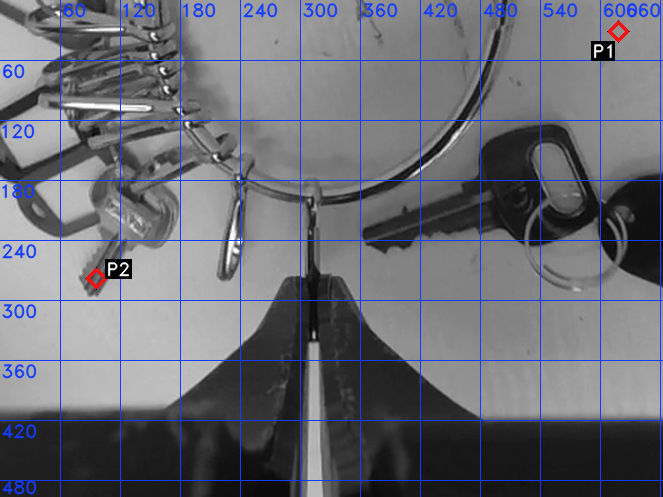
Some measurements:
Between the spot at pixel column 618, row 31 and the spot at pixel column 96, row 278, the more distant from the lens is the spot at pixel column 96, row 278.
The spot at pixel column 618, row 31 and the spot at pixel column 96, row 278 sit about 0.156 m from each other.
